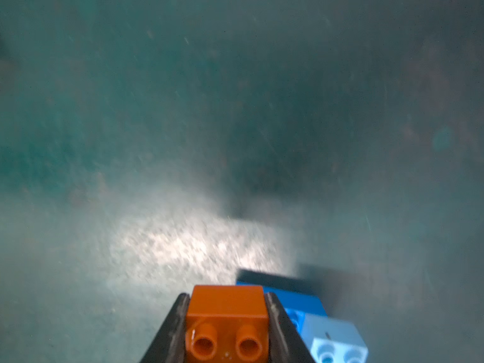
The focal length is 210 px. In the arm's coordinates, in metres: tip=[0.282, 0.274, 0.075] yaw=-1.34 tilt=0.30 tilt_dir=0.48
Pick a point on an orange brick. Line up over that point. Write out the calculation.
Orange brick: pixel (226, 323)
Spot straight below the gripper: (219, 308)
Offset right in the image: about 0.003 m
Offset up in the image: about 0.010 m, after correcting for the viewing angle (in raw pixels, the point is below the landing spot)
Image right, in the arm's axes = (cos(yaw), sin(yaw)) = (cos(-1.34), sin(-1.34)) = (0.229, -0.973)
Image up, in the arm's axes = (-sin(yaw), cos(yaw)) = (0.973, 0.229)
Move = offset right * image right + offset up * image up = 0.003 * (0.229, -0.973) + 0.010 * (0.973, 0.229) = (0.010, -0.001) m
New position = tip + move = (0.282, 0.274) + (0.010, -0.001) = (0.292, 0.273) m
Length of the move = sqrt(0.010^2 + (-0.001)^2) = 0.010 m
Lined up already (within 0.02 m)? 0.010 < 0.02, so yes
